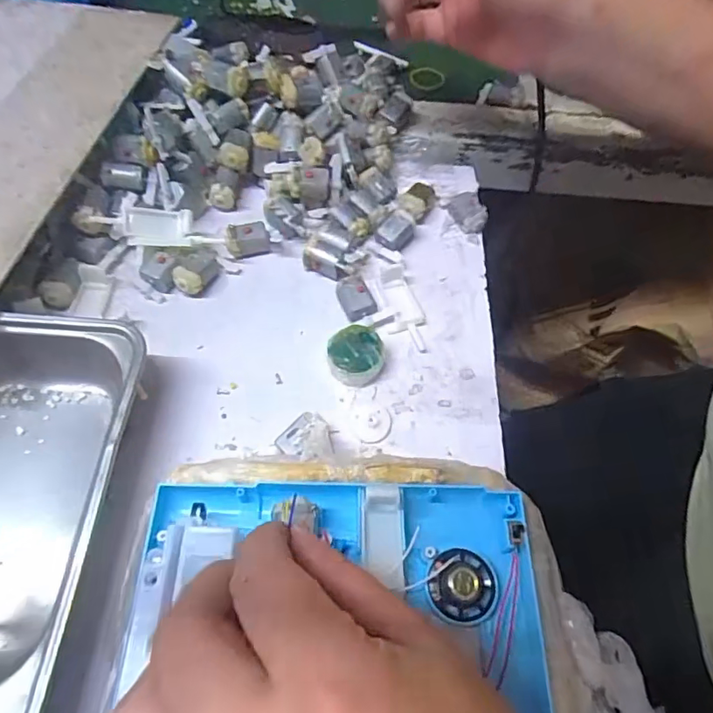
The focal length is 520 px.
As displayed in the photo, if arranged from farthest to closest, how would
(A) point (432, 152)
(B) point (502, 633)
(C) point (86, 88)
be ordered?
(A) point (432, 152), (C) point (86, 88), (B) point (502, 633)

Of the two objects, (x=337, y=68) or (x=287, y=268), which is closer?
(x=287, y=268)

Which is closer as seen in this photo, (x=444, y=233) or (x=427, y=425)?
(x=427, y=425)

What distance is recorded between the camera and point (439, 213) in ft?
1.241

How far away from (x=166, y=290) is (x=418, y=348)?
0.162m

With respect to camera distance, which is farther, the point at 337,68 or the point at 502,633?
the point at 337,68

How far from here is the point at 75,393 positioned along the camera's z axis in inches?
11.37

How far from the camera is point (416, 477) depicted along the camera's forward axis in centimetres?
24.1

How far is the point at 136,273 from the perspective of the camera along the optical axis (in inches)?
12.73

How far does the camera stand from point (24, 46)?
361 millimetres

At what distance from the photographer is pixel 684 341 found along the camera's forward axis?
582 millimetres

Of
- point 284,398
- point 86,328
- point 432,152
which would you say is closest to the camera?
point 86,328

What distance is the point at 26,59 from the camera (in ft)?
1.157

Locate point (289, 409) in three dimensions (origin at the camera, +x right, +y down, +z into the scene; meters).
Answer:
(-0.038, 0.030, 0.298)

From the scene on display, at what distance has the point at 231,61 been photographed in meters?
0.419

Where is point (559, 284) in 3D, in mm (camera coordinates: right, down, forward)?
(248, -88, 638)

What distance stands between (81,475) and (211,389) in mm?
79

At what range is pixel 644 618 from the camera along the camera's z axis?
307 millimetres

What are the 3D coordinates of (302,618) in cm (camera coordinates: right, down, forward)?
(-1.4, 6.8, 13.6)

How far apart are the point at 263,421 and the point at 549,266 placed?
0.447 metres

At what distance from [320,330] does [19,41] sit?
0.297 metres

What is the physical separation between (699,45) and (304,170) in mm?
232

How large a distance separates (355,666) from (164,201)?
300 millimetres
